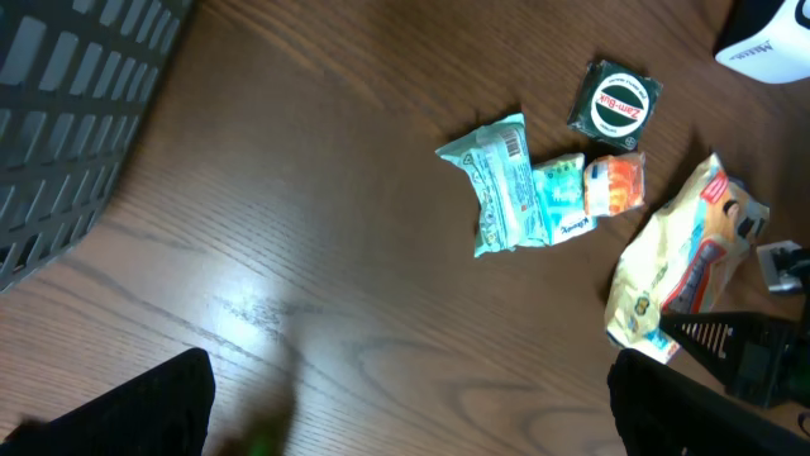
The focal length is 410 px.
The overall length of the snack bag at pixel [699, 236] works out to 18.6 centimeters.
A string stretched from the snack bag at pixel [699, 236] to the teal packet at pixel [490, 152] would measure 23.0 centimeters.
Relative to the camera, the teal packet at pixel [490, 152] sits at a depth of 34.8 centimeters.
